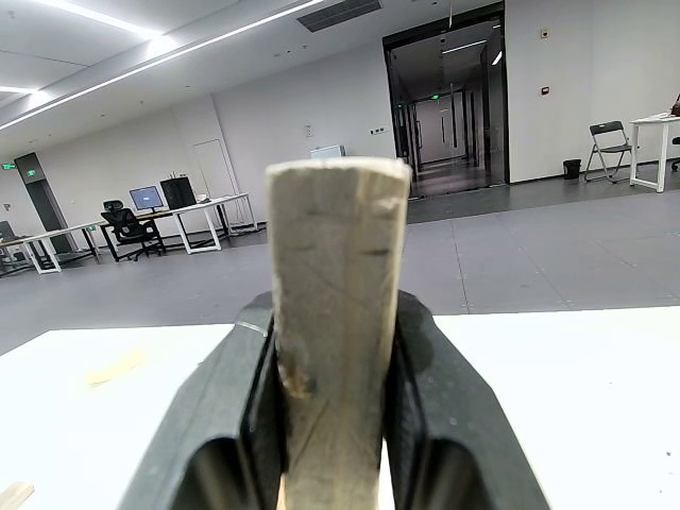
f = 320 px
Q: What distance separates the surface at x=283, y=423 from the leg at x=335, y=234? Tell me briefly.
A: The distance is about 0.042 metres.
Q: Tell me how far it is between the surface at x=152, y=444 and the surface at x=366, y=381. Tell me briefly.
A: The distance is about 0.039 metres.
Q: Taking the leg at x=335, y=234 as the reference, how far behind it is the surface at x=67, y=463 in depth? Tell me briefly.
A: Roughly 0.245 metres.
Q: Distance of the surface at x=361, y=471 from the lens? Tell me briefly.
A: The surface at x=361, y=471 sits about 0.073 metres away.
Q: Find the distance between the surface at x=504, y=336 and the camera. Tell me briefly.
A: Close to 0.348 metres.
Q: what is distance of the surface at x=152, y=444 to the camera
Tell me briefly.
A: Around 0.053 metres.
